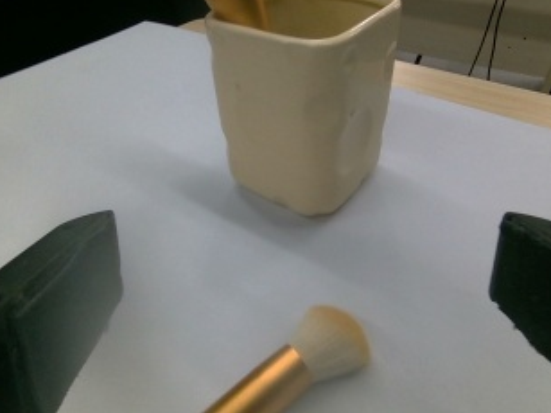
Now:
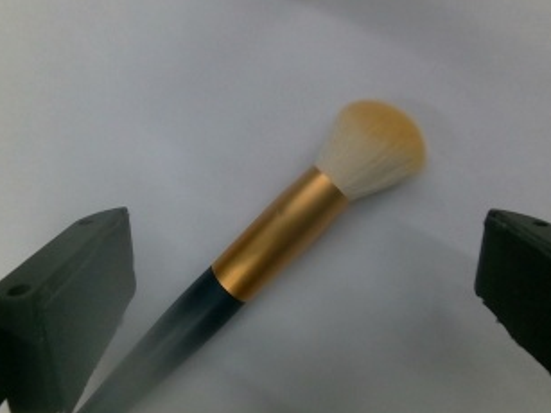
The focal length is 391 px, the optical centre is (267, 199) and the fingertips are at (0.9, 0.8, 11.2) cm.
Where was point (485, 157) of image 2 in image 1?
[417, 363]
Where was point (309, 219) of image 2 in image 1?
[279, 385]
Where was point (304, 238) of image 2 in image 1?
[274, 402]
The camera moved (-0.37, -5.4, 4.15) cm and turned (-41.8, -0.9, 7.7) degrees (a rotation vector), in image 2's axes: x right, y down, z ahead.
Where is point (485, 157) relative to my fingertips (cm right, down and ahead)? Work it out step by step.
In image 1: (417, 363)
Lens distortion: small
Corrected for the turn = (417, 363) rotated by (41.8, 0.9, -7.7) degrees = (424, 42)
Parallax in y = 42 - 157 = -115 px
Pixels from centre = 42 - 199 = -157 px
Depth = (focal length × move down - pixels from centre × move ahead) / parallax = (391 × (-5.4) - (-157) × 4.15) / (-115) = (-2111.4 - (-651.55)) / (-115) = -1459.85 / (-115) = 12.7 cm
Right of the camera = (x - centre x) × depth / focal length = (485 - 267) × 12.7 / 391 = 7.1 cm
Down from the camera = (y - centre y) × depth / focal length = (157 - 199) × 12.7 / 391 = -1.4 cm
Offset = (right, down, depth) - fingertips = (7.1, -1.4, 12.7) - (0.9, 0.8, 11.2) = (6.2, -2.2, 1.5) cm
Between the fingers? no
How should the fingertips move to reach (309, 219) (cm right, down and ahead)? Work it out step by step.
In image 1: (279, 385)
Lens distortion: small
Corrected for the turn = (279, 385) rotated by (41.8, 0.9, -7.7) degrees = (289, 82)
Parallax in y = 82 - 219 = -137 px
Pixels from centre = 82 - 199 = -117 px
Depth = (focal length × move down - pixels from centre × move ahead) / parallax = (391 × (-5.4) - (-117) × 4.15) / (-137) = (-2111.4 - (-485.55)) / (-137) = -1625.85 / (-137) = 11.9 cm
Right of the camera = (x - centre x) × depth / focal length = (309 - 267) × 11.9 / 391 = 1.3 cm
Down from the camera = (y - centre y) × depth / focal length = (219 - 199) × 11.9 / 391 = 0.6 cm
Offset = (right, down, depth) - fingertips = (1.3, 0.6, 11.9) - (0.9, 0.8, 11.2) = (0.4, -0.2, 0.7) cm
Between the fingers? maybe
